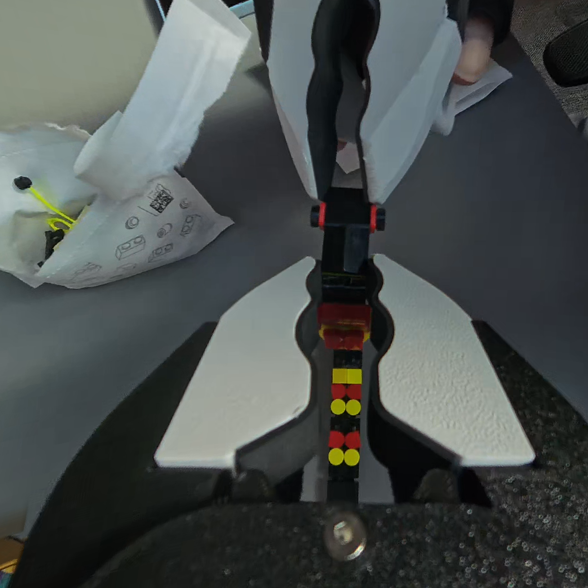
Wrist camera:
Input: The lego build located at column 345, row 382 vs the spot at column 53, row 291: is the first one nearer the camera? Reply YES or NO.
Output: YES
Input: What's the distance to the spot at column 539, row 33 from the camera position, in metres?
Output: 1.109 metres
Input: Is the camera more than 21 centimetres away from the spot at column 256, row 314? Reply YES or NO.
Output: NO
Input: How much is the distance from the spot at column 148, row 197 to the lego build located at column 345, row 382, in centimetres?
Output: 13.9 centimetres
